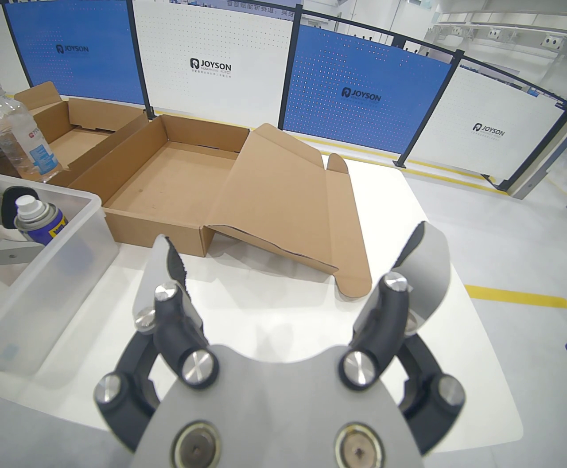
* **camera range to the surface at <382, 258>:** 0.37 m
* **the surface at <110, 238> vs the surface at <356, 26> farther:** the surface at <356, 26>
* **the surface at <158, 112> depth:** 2.38 m
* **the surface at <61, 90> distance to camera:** 2.23 m
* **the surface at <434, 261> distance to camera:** 0.08 m
